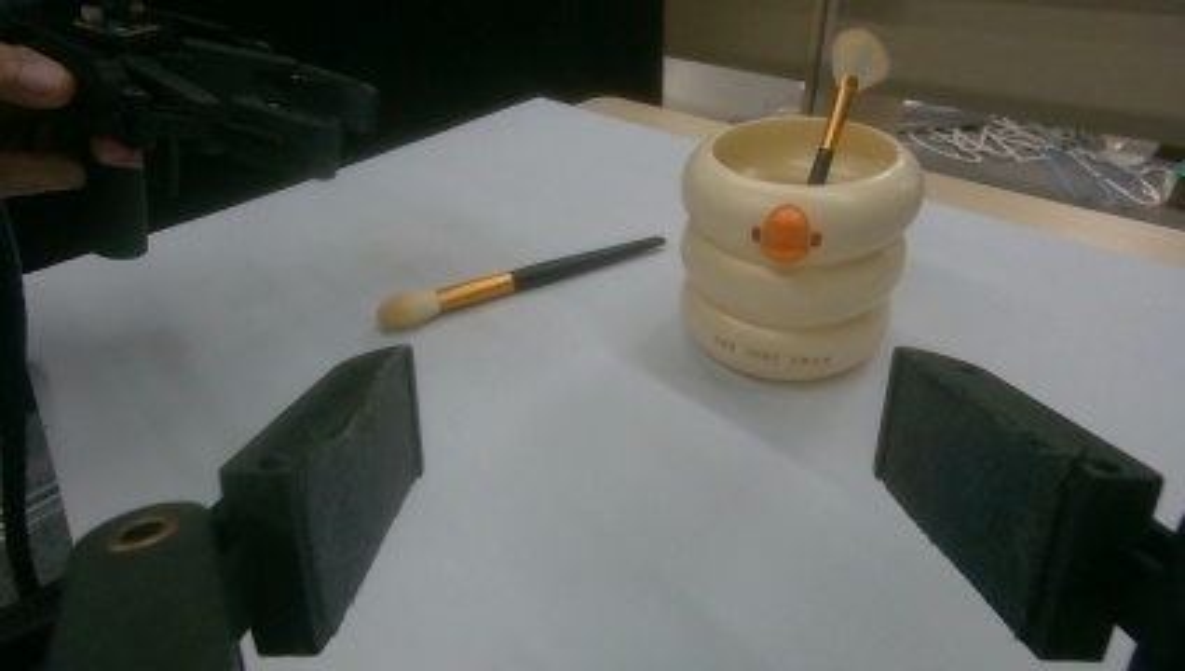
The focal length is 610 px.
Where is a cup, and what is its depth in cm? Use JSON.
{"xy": [792, 253], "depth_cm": 23.6}
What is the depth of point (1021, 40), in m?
1.315
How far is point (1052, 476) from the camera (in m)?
0.065
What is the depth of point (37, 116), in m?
0.262
